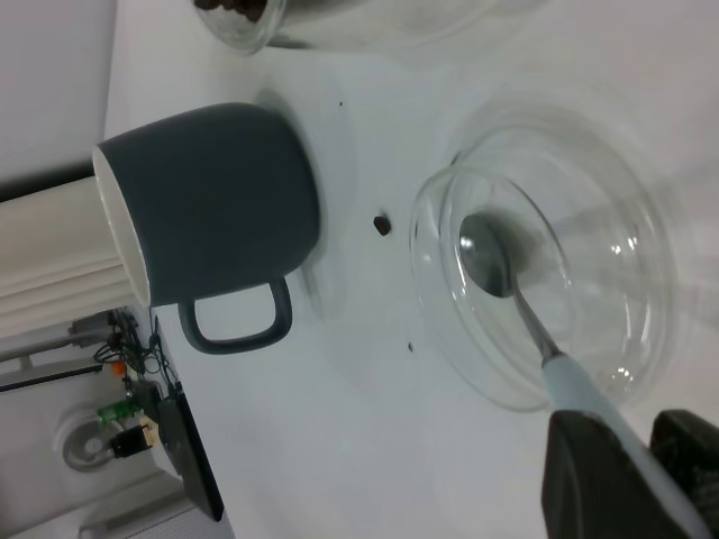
Question: please estimate depth for the lid @ <629, 225>
Answer in a sentence.
Answer: It's about 17.7cm away.

Question: Find the depth of the spot at <401, 156>. Tell me briefly.
Answer: 25.3cm or so.

Question: Which is closer: the spoon @ <494, 264>, the spot at <494, 439>? Tell me briefly.
Answer: The spoon @ <494, 264>, it seems.

